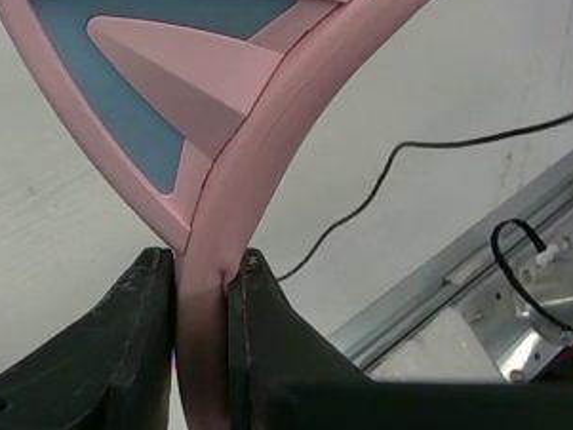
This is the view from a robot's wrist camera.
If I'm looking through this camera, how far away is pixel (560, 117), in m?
0.745 m, roughly.
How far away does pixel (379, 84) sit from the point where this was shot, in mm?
Roughly 664 mm.
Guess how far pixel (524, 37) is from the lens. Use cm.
Somewhere near 75.1 cm.
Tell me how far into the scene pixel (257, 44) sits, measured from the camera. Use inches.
4.1 in from the camera.
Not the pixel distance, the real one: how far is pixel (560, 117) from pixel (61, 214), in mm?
My estimate is 492 mm.
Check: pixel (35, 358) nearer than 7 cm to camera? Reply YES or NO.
NO.
